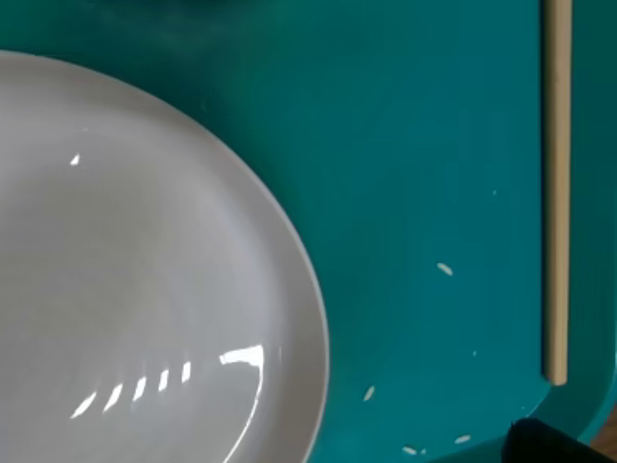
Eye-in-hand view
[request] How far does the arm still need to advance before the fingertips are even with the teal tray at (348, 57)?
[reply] 3.9in
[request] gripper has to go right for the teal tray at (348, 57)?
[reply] Yes
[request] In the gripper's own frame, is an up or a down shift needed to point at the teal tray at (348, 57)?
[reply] Up
